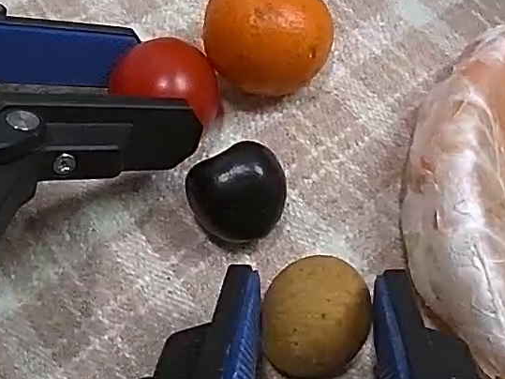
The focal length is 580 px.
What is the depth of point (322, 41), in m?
0.156
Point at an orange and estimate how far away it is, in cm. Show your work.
Location: (266, 31)
Endpoints: (203, 23), (330, 44)
Size in the image = √((330 − 203)² + (44 − 23)²) = 129 px
Real size ≈ 3.5 cm
Depth = focal length × real size ÷ size in the image = 580 × 3.5 ÷ 129 = 15.7 cm
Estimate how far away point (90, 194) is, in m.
0.152
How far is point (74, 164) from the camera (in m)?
0.113
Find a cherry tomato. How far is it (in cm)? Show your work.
Location: (162, 65)
Endpoints: (123, 57), (219, 93)
Size in the image = √((219 − 123)² + (93 − 57)²) = 103 px
Real size ≈ 2.8 cm
Depth = focal length × real size ÷ size in the image = 580 × 2.8 ÷ 103 = 15.8 cm
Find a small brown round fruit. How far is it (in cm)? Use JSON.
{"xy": [318, 307], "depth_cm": 11.7}
